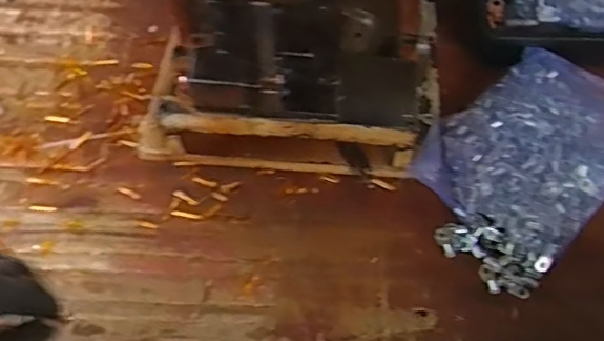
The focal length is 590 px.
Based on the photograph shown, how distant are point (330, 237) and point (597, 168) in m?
0.263

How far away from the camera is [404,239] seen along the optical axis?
562 millimetres

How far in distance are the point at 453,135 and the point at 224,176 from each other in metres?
0.234

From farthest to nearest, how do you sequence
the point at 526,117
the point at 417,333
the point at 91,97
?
the point at 91,97 > the point at 526,117 > the point at 417,333

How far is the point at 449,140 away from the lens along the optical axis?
0.592 meters

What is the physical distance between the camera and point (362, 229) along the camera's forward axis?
0.569 metres

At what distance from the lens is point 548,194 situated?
54.6 cm

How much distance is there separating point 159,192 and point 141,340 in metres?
0.148

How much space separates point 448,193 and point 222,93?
0.779 feet

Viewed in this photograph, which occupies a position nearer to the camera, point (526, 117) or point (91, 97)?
point (526, 117)

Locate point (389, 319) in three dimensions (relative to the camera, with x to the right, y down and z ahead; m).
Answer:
(0.077, 0.132, 0.522)

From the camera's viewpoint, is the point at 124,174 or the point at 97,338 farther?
the point at 124,174

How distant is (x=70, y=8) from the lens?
2.405ft

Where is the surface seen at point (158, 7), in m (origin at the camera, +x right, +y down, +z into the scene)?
(-0.174, -0.197, 0.724)

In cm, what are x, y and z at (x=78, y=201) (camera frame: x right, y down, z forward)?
(-22.1, 3.1, 59.3)

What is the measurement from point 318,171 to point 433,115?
13.6 cm

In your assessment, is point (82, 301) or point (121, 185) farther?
point (121, 185)

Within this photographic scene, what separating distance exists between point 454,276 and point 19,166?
1.460ft

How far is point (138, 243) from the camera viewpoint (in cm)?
57.0

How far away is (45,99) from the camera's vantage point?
65.6 cm

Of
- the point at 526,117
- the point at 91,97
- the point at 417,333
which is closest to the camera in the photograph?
the point at 417,333

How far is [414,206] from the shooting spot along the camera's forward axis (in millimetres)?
577

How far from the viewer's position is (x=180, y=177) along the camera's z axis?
0.601m
